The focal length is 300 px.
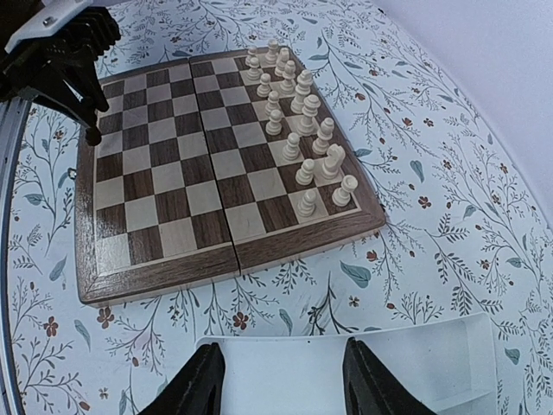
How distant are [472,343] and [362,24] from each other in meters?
0.567

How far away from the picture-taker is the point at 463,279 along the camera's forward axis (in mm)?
271

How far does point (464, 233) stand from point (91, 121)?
0.407 m

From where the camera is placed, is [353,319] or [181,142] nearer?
[353,319]

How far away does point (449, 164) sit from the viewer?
344 mm

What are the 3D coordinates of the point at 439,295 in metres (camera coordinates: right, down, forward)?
(0.165, 0.092, 0.261)

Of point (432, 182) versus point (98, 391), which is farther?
point (432, 182)

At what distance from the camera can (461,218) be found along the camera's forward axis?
30.8 centimetres

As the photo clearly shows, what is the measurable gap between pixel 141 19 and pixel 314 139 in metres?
0.432

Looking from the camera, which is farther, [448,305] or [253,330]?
[448,305]

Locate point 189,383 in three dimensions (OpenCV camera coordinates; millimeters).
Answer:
(-24, 48, 67)

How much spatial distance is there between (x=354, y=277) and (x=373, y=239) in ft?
0.153

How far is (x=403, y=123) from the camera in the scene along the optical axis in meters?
0.368

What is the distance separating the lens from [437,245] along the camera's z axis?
0.940 feet

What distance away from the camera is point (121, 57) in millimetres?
379

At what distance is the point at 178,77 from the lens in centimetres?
32.6

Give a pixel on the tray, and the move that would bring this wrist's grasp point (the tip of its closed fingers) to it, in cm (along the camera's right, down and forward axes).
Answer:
(285, 373), offset (0.5, 8.7, 12.4)

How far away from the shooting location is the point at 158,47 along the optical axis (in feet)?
1.296

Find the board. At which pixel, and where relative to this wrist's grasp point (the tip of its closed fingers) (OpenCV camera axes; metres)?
[208, 164], offset (-0.067, -0.091, 0.178)
